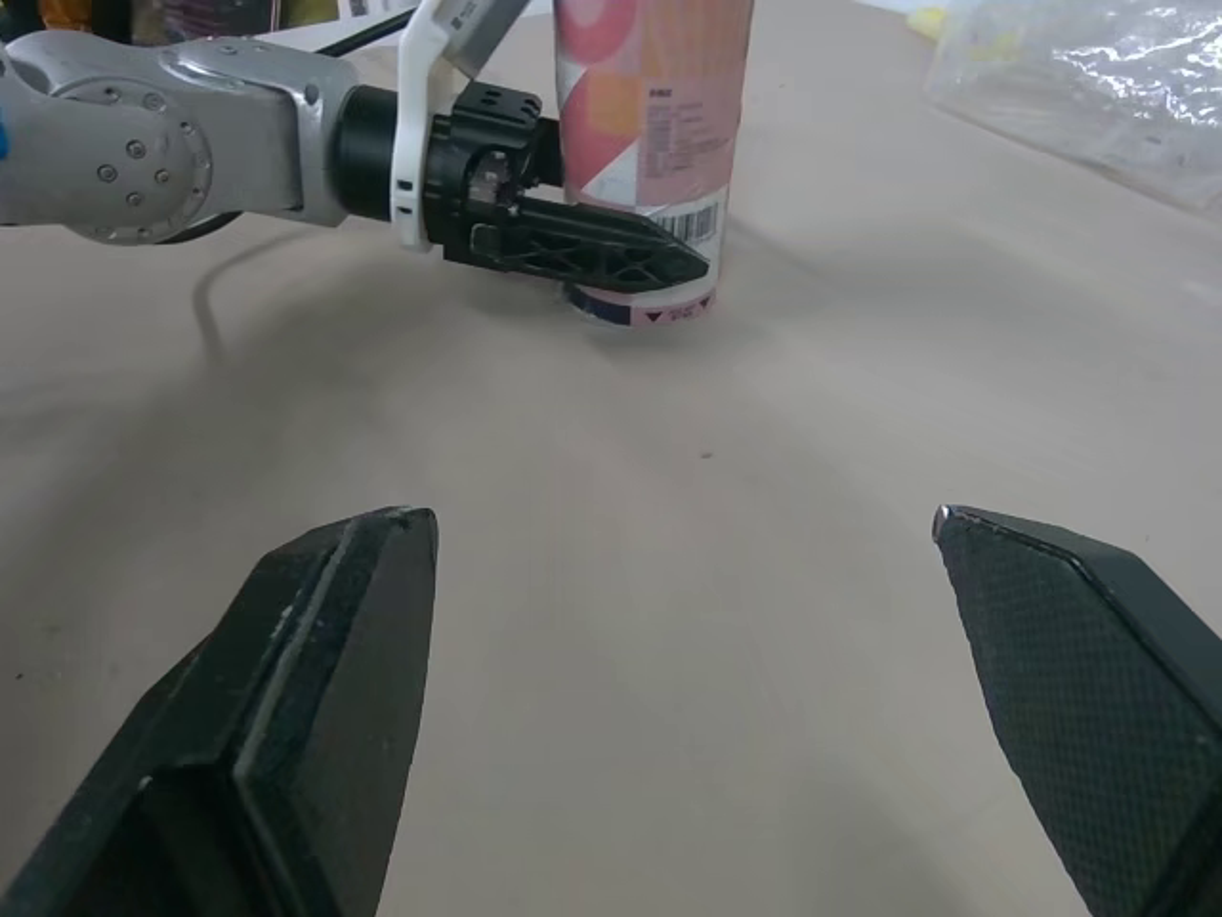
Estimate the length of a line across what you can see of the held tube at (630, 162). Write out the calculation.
True span ≈ 6.0 cm
Opposite edges: (564, 162), (732, 162)
Span in the image = 732 − 564 = 168 px
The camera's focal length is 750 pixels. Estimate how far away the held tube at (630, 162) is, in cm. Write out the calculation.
Distance from the camera = focal length × true span ÷ span in the image = 750 × 6.0 ÷ 168 = 26.8 cm
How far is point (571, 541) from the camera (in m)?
0.197
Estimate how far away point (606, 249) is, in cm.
25.7
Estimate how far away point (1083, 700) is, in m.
0.071
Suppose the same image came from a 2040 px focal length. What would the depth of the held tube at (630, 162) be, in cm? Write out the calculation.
Distance from the camera = focal length × true span ÷ span in the image = 2040 × 6.0 ÷ 168 = 72.9 cm
